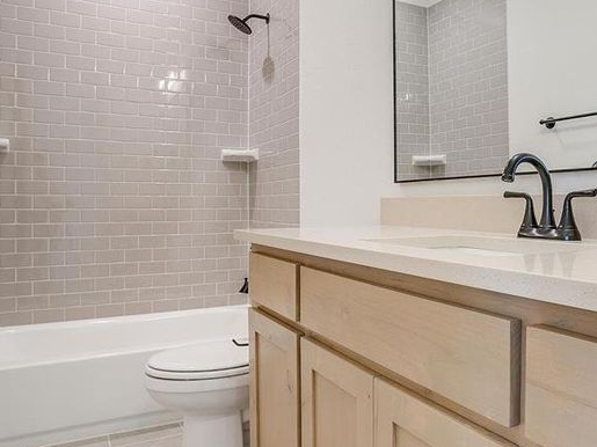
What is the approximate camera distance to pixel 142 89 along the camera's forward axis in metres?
2.97

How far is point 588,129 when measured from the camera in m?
1.13

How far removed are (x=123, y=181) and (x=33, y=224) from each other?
20.1 inches

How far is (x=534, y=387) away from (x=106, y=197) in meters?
2.74

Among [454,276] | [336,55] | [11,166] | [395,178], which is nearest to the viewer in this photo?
[454,276]

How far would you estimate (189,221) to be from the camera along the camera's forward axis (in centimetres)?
311

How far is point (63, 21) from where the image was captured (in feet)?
9.17

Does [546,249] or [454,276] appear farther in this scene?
[546,249]

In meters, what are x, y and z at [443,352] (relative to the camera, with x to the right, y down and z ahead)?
(0.23, 0.20, 0.77)

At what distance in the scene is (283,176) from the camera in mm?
2729

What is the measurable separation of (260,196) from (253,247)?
144cm

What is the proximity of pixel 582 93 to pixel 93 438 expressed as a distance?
241 cm

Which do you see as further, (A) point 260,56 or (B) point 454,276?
(A) point 260,56

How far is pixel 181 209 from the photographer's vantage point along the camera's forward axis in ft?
10.1

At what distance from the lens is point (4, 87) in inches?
107

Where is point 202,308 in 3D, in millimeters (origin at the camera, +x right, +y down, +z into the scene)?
(-589, 526, 3143)

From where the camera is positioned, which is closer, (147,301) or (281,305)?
(281,305)

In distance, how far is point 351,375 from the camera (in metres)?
1.01

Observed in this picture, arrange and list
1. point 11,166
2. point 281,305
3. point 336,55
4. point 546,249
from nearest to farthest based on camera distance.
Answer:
point 546,249
point 281,305
point 336,55
point 11,166

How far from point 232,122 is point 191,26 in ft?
2.05

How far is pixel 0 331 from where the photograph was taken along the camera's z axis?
266 cm

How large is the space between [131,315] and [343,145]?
66.9 inches

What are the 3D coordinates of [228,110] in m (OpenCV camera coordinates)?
(-0.44, -0.73, 3.17)
